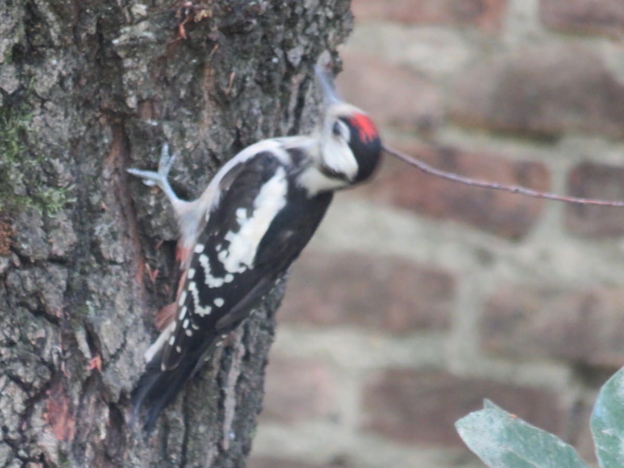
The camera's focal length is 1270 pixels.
### How far does the spot at <150, 180> lie from the point of view of this shot? Tell me briefly.
Depth: 1.04 m.

### The red brick located at <444, 405> is how far from the camera? Answer in a sentence.
I'd say 1.37 m.

### The spot at <206, 1> is how far from the camera? Tell me briefly.
About 0.98 m.

### How far off is the spot at <620, 302> from whoever took this picture? Tell me briefly.
1.33 m or so.

### what's the real distance the red brick located at <444, 405> to the spot at <150, 180>
Tell me briefly.
0.49 m

### How far is the spot at <206, 1> away from the spot at <620, 302>? Answer in a sentence.
That's roughly 0.59 m.

### Let me know the depth of the spot at <333, 322>. Tell me briefly.
About 1.36 m.

